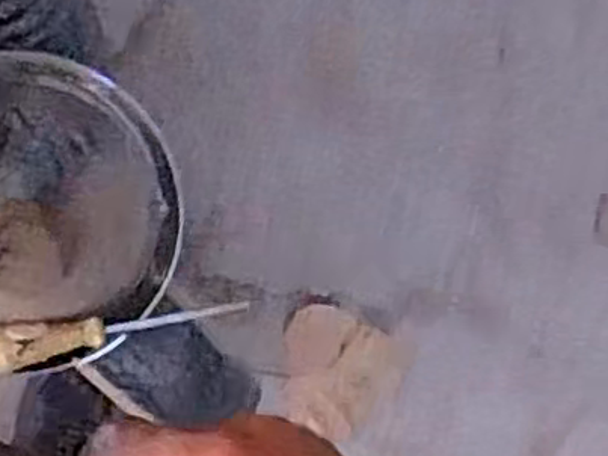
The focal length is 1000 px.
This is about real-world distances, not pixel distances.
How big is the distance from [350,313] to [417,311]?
77 millimetres

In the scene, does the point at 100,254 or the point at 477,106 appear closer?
the point at 100,254

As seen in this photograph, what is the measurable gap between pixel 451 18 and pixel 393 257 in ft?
0.896

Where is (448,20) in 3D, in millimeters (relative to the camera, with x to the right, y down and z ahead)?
(160, -230, 1143)

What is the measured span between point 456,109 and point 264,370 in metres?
0.366

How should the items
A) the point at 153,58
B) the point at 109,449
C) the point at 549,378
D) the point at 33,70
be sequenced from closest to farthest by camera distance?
the point at 109,449, the point at 33,70, the point at 153,58, the point at 549,378

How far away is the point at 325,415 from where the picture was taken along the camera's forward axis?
1.175 meters

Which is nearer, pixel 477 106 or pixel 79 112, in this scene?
pixel 79 112

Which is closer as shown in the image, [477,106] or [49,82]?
[49,82]

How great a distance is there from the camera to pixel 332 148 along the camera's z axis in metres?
1.127

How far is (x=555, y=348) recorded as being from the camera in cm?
121.4

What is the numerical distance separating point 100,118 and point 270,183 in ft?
1.927

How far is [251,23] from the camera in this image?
3.634 ft

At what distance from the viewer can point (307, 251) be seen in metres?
1.138

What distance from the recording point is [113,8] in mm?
1061

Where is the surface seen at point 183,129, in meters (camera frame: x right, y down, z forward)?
(-0.133, -0.109, 1.103)

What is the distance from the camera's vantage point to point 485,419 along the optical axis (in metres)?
1.218

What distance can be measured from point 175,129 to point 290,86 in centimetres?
13.5

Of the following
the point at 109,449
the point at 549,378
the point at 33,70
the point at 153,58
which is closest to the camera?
the point at 109,449

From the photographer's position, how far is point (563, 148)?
120.2 centimetres

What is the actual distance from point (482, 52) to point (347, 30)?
15.7 centimetres

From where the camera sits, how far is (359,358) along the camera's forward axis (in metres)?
1.171

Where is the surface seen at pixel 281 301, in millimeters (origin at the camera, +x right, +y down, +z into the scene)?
(-26, 84, 1148)
